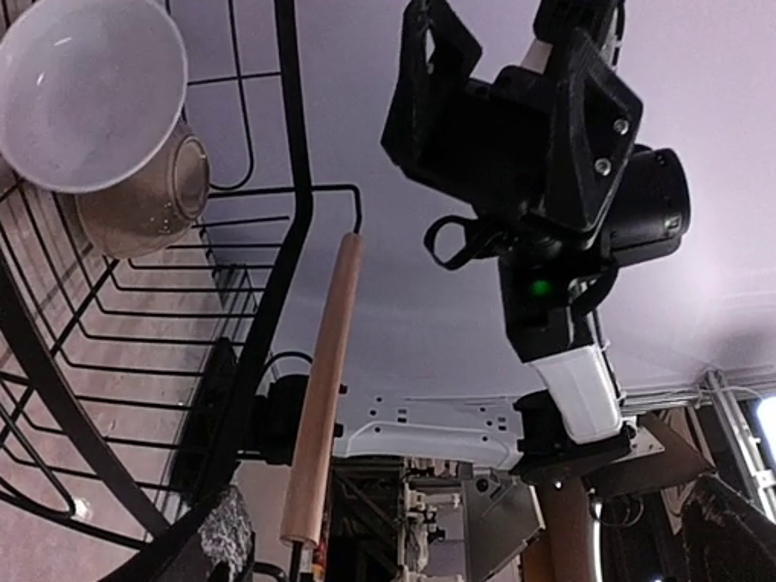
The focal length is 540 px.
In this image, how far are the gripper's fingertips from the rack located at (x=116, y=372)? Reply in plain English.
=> The gap from the gripper tips to the rack is around 0.384 m.
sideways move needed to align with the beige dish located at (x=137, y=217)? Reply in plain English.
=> The lateral offset of the beige dish from the gripper fingertips is 0.204 m left.
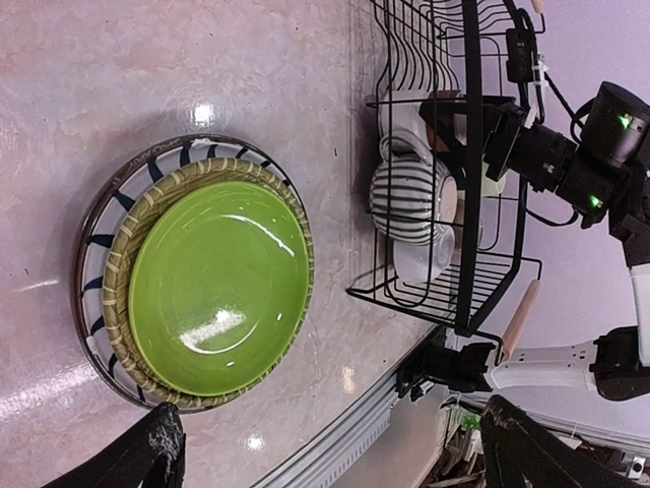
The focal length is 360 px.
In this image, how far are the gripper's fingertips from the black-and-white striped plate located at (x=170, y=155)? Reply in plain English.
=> The gap from the gripper tips to the black-and-white striped plate located at (x=170, y=155) is around 0.180 m.
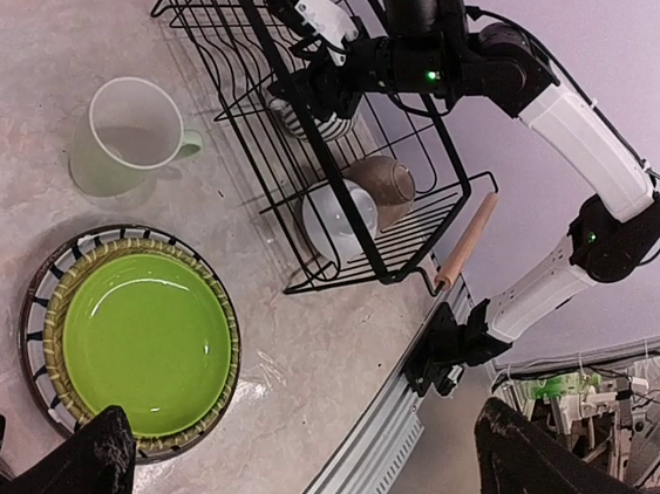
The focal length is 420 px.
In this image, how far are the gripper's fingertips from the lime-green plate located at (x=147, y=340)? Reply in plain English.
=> The gap from the gripper tips to the lime-green plate is around 0.264 m.
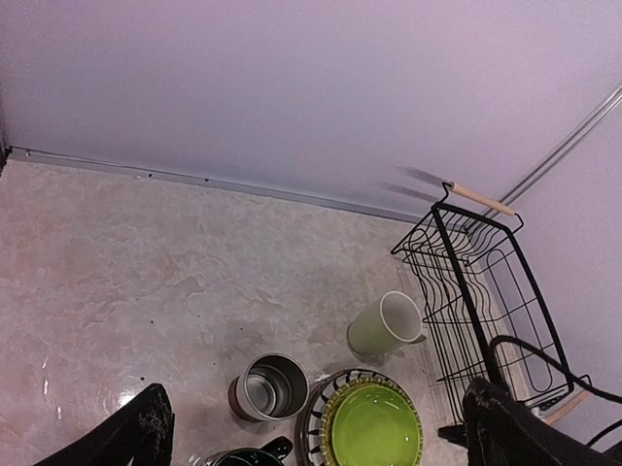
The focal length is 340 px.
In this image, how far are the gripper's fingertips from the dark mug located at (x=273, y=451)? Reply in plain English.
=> The gap from the gripper tips to the dark mug located at (x=273, y=451) is around 0.291 m.
